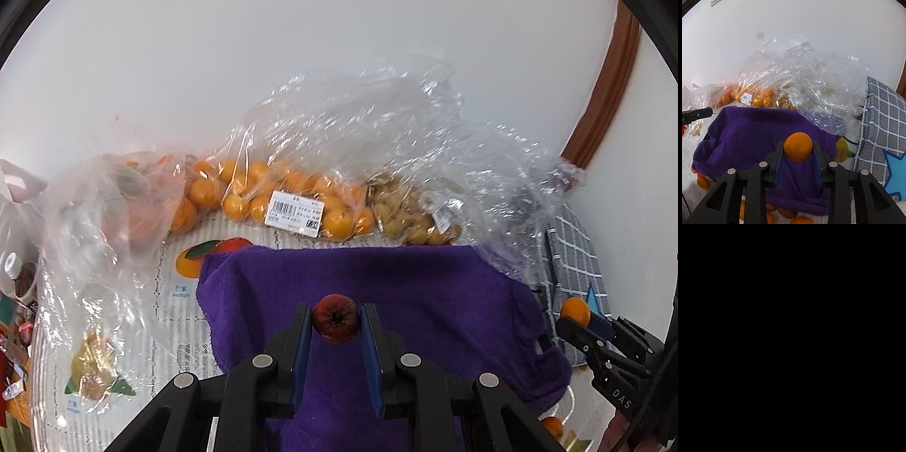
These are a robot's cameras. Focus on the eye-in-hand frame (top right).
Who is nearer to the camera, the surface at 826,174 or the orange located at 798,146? The surface at 826,174
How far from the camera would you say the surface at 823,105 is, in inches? 9.9 inches
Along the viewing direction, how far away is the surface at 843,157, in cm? 19.8 centimetres
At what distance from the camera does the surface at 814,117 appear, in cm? 23.5 centimetres
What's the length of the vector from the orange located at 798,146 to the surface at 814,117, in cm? 14.4 centimetres
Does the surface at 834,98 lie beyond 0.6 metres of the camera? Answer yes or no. No
